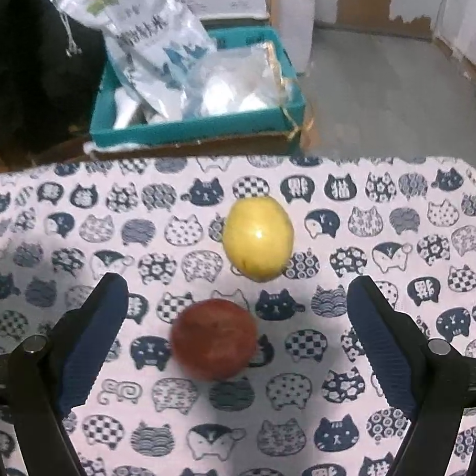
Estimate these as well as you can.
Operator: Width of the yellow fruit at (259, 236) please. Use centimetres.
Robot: About 6.9 cm
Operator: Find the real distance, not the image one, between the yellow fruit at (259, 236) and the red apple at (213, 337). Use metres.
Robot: About 0.100 m
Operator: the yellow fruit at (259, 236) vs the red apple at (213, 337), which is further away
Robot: The yellow fruit
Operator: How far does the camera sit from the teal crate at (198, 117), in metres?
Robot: About 0.510 m
